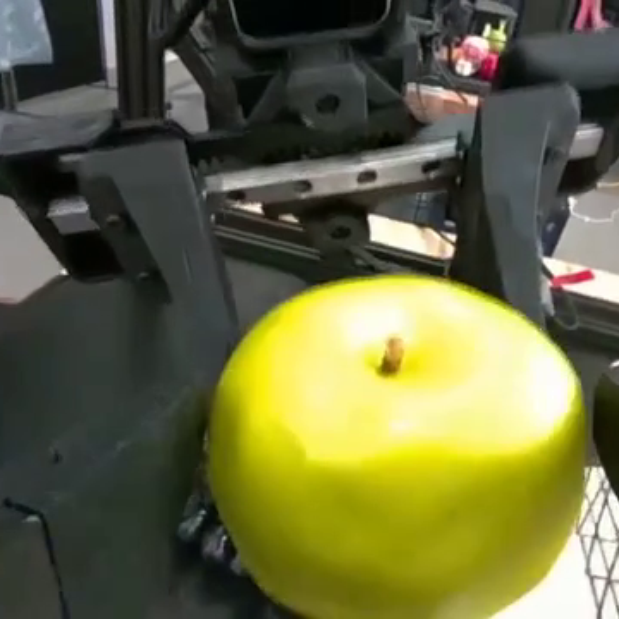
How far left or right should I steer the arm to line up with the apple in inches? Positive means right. -0.2
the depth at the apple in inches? 3.3
